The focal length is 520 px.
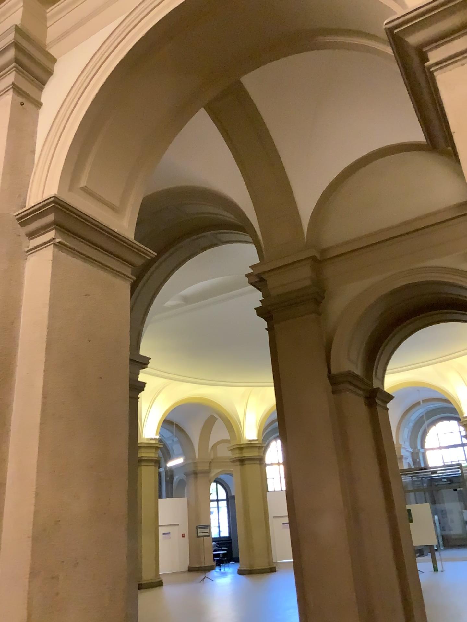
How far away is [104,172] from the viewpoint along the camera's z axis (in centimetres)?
281

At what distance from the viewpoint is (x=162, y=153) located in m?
3.10

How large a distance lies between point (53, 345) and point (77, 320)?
220mm

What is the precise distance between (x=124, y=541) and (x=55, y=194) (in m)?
1.67

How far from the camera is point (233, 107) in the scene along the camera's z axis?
2965 mm

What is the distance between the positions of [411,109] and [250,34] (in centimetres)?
102

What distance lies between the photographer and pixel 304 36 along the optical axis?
8.61ft

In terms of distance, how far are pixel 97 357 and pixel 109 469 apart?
53cm

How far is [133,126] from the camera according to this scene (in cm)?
287

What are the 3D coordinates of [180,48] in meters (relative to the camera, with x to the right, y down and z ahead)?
(-0.27, -1.33, 2.69)

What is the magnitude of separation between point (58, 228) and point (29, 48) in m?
1.18

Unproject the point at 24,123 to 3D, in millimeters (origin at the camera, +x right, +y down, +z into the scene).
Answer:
(-1119, -972, 2787)

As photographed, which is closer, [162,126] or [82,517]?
[82,517]

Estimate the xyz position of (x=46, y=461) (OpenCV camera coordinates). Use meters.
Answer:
(-0.75, 0.64, 2.10)

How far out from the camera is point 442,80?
169 centimetres

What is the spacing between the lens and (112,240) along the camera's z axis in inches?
110

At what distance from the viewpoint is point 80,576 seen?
6.88ft

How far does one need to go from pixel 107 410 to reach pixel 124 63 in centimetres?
173

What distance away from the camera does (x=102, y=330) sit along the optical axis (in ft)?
8.52
